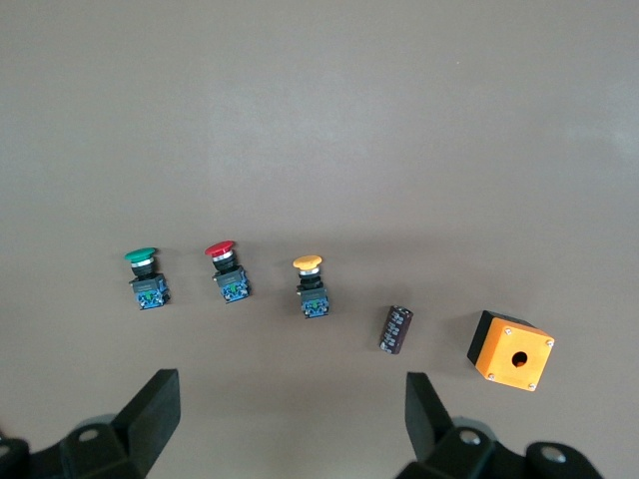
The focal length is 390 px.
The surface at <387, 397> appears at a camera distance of 57.4 cm.
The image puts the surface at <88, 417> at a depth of 56.9 cm.
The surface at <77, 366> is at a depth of 55.6 cm.
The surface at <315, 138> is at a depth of 51.1 cm.
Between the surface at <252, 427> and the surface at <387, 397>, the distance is 20.8 cm.
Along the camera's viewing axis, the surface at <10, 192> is 51.4 cm out.
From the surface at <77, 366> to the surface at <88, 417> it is 8.1 cm.
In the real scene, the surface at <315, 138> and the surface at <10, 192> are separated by 41.5 cm, point to point.
